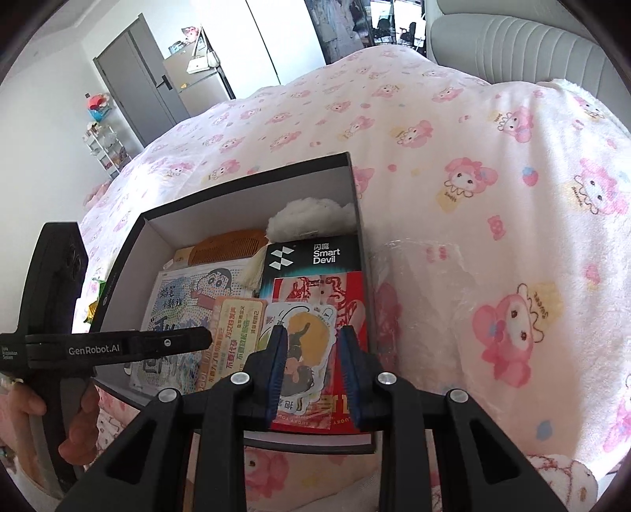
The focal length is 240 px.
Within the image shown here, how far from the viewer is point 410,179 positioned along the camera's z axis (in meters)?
0.302

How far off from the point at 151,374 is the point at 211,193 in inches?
8.76

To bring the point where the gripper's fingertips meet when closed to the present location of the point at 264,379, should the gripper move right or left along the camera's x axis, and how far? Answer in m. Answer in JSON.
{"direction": "left", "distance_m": 0.018}

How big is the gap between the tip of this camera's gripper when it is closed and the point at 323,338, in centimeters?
6.3

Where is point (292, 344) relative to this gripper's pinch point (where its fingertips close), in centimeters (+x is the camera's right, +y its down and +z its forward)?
(-1.8, 2.5, 6.4)

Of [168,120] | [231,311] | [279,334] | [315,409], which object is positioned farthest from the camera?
[168,120]

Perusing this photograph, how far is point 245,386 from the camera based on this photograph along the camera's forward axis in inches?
2.93

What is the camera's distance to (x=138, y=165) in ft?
2.481

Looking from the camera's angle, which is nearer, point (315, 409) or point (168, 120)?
point (315, 409)

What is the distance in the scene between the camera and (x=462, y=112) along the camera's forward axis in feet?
0.987

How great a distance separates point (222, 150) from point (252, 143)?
0.099 meters

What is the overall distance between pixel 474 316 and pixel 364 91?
65.8cm

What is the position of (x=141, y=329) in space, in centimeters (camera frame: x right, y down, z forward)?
(-22.1, 7.9, 25.2)

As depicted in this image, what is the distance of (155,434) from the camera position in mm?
46

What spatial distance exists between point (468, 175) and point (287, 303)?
272 mm

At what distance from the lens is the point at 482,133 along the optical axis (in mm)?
255

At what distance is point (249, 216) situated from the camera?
28.5cm

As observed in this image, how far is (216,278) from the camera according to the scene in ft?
0.843

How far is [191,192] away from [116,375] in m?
0.419

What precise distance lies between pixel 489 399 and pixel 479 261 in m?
0.129

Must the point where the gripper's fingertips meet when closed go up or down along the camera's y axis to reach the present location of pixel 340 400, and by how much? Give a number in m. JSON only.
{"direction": "down", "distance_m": 0.060}

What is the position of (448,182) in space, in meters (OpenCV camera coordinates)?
(0.177, -0.112, 0.265)

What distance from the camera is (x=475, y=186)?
0.237 metres

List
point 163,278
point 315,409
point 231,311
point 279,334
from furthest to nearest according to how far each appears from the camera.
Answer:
point 163,278, point 231,311, point 315,409, point 279,334

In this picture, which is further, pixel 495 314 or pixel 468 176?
pixel 468 176

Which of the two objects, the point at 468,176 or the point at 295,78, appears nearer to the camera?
the point at 468,176

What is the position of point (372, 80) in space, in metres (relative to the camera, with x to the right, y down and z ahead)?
(0.183, -0.577, 0.562)
